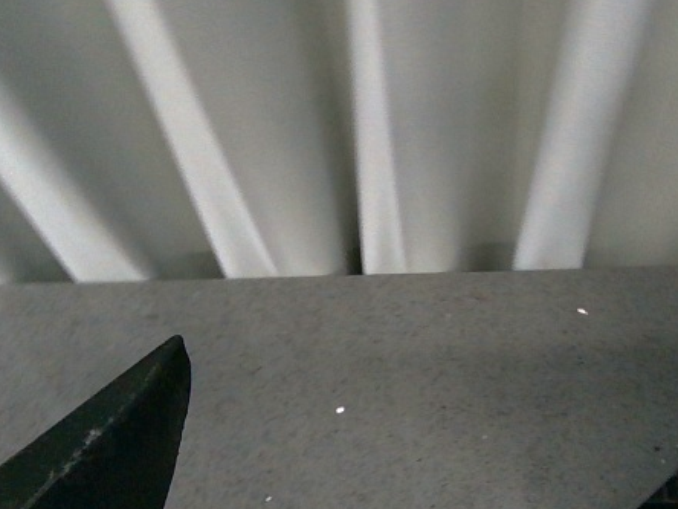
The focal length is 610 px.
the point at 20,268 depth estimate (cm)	59.5
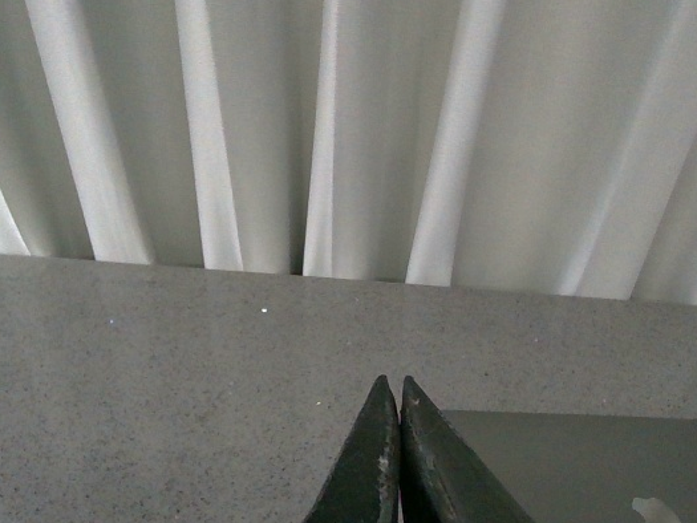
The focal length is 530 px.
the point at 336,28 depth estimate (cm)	48.9
